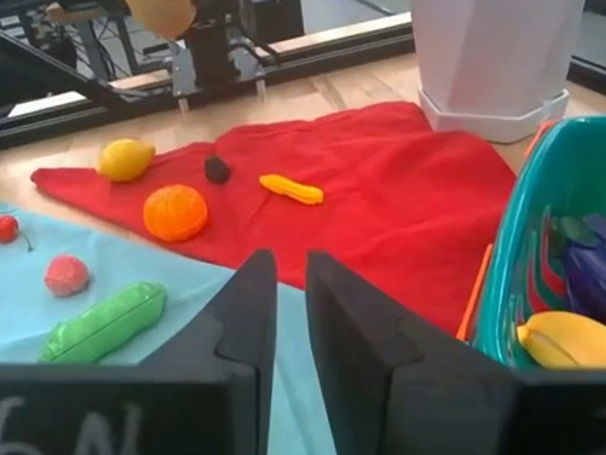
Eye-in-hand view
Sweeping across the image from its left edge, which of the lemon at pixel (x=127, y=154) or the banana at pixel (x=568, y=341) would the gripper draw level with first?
The lemon
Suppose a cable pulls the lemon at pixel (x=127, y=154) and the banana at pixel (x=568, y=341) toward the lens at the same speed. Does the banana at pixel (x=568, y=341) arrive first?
Yes
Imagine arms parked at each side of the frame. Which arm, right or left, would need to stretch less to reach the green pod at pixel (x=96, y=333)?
Left
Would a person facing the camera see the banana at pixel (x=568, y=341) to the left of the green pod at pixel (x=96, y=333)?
Yes
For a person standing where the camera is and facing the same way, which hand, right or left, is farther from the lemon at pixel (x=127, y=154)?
Right
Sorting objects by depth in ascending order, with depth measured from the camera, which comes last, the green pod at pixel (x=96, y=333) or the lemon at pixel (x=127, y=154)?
The lemon
